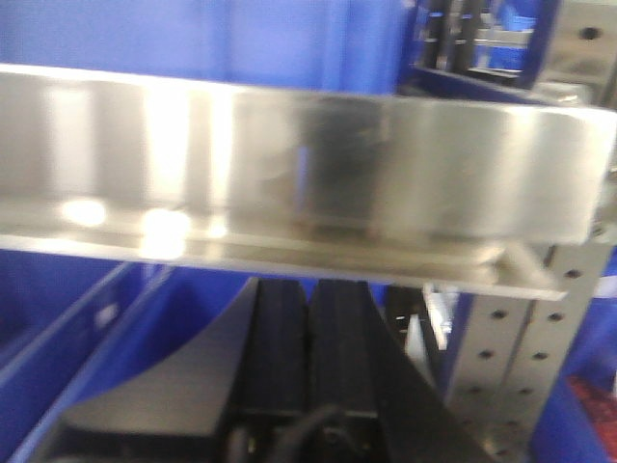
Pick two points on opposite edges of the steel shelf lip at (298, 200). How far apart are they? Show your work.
True size ≈ 9.6 cm
Edges: (292, 268), (309, 90)
Apparent size = √((309 - 292)² + (268 - 90)²) = 179 px
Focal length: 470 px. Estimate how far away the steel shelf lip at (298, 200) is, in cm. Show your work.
Distance from the camera = focal length · true size / apparent size = 470 · 9.6 / 179 = 25.2 cm
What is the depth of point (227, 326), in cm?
9.3
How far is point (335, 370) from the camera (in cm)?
8.3
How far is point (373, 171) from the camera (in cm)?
24.1
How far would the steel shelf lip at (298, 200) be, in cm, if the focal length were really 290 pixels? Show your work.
Distance from the camera = focal length · true size / apparent size = 290 · 9.6 / 179 = 15.6 cm
